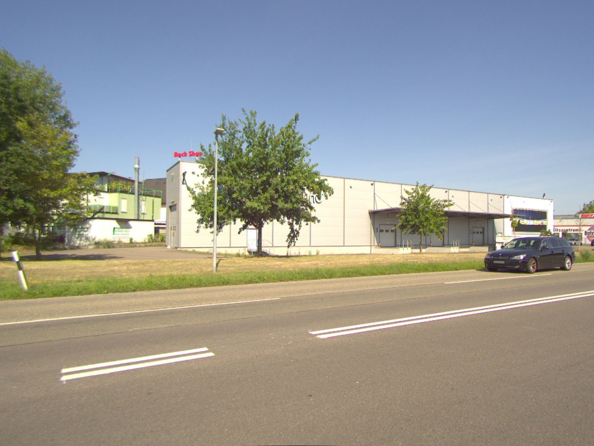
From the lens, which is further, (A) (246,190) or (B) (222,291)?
(A) (246,190)

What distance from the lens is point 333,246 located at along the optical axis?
149 ft

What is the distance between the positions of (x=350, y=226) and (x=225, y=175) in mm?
30127

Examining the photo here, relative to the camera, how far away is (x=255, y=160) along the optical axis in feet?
66.8

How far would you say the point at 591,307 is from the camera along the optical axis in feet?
22.8

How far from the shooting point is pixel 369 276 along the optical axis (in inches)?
492

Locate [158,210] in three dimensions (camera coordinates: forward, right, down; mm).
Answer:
(58691, -22148, -1932)

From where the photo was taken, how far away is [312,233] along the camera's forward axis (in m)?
44.1

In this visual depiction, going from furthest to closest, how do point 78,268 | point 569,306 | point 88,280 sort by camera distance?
point 78,268 → point 88,280 → point 569,306

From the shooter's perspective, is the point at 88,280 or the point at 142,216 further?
the point at 142,216

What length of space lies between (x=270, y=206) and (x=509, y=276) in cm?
1247

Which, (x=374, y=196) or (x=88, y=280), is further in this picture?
(x=374, y=196)

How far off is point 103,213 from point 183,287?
46.0 metres

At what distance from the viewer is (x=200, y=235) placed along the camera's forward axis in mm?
37317

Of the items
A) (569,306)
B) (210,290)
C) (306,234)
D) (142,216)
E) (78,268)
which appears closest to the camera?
(569,306)

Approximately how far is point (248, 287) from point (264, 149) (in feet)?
35.2

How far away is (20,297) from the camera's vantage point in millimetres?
8330

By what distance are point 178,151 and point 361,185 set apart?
23118mm

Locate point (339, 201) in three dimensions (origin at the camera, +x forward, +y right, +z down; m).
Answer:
(46.11, 5.31, -2.58)

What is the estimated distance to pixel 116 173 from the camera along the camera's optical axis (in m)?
54.0

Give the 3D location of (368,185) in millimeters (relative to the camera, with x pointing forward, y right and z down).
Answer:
(48600, 9445, -4752)

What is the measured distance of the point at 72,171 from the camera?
22722mm

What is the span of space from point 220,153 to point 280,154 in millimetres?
3955
